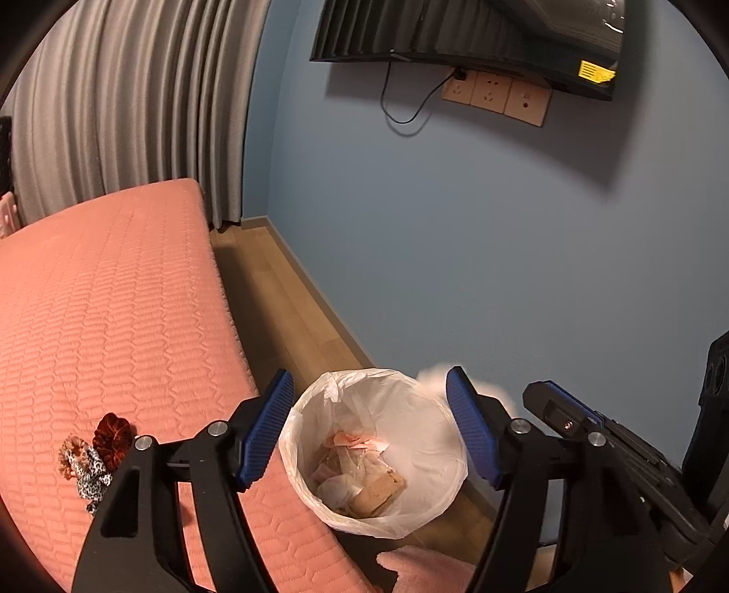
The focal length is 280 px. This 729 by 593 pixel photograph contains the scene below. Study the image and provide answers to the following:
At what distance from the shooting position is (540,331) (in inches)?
17.96

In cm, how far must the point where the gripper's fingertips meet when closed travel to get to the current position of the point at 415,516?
24.3

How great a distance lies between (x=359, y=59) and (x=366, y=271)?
0.649 m

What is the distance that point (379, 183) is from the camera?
2.367 feet

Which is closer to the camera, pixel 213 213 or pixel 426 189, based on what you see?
pixel 426 189

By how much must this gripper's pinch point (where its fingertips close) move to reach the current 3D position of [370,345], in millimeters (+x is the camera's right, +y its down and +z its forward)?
(4, 131, 828)

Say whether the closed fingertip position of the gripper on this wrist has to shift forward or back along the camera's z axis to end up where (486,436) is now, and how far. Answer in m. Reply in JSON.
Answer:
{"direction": "back", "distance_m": 0.057}

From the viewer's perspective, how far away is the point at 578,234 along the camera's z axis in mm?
353

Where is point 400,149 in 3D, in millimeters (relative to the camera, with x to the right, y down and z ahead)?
(77, -367, 626)

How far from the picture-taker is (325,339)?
3.464ft

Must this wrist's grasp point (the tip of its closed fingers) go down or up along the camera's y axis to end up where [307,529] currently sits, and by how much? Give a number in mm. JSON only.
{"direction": "down", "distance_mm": 217}

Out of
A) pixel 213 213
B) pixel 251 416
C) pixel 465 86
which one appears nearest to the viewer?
pixel 251 416

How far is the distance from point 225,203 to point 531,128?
1.583m

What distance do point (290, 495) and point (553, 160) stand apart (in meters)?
0.605

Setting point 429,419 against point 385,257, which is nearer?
point 429,419

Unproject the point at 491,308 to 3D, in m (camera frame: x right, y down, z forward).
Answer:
(0.253, 0.022, 0.539)

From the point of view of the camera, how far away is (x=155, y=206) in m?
0.658

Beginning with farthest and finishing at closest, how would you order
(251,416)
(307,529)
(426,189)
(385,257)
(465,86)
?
(385,257)
(426,189)
(465,86)
(307,529)
(251,416)

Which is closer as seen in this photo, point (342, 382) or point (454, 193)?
point (342, 382)

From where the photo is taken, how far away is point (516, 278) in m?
0.478

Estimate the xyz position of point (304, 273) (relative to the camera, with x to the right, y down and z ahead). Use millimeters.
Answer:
(-296, -107, 1260)

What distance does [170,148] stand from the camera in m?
0.997

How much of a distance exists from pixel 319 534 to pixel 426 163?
0.692m

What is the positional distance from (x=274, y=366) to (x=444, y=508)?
78.7 cm

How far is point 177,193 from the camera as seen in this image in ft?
2.484

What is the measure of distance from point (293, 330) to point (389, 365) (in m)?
0.409

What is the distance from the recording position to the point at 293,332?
41.22 inches
